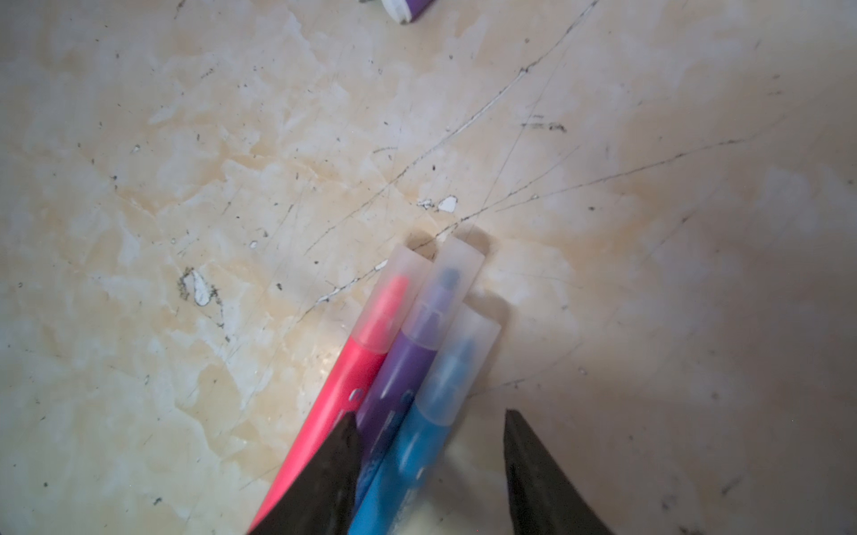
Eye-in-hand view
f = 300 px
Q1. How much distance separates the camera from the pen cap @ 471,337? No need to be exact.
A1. 4 in.

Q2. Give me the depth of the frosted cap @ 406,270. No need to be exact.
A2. Close to 4 in.

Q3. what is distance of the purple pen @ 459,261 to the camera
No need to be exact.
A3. 4 in or so.

